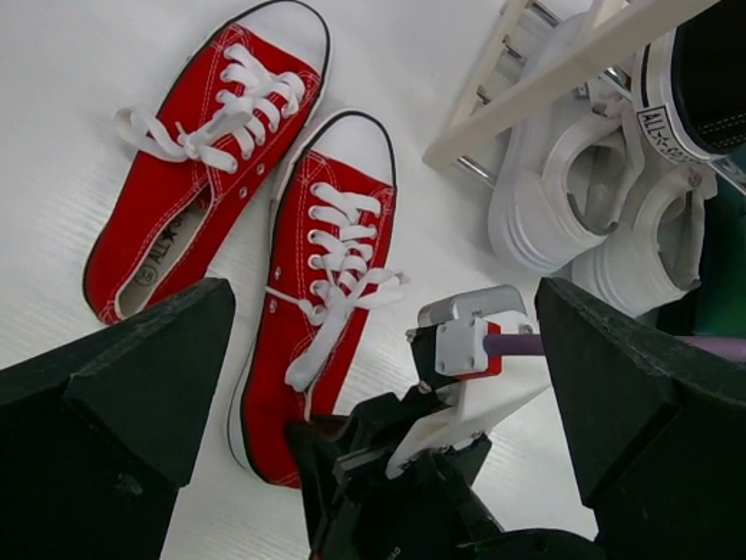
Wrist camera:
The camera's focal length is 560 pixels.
With the red shoe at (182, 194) as the goal, is the required motion of the black sneaker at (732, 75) to the left or to the right in the image?
Answer:
Left.
Toward the red shoe in the image: is the black sneaker moved up or down?
Answer:
Down.
If the gripper moves 30 centimetres straight forward, do its fingertips overshoot the position level with the black sneaker? Answer yes or no.
Answer:
Yes.
After the gripper moves 30 centimetres in its pointing direction, are the fingertips beyond the point level with the red shoe? Answer yes or no.
Answer:
Yes.
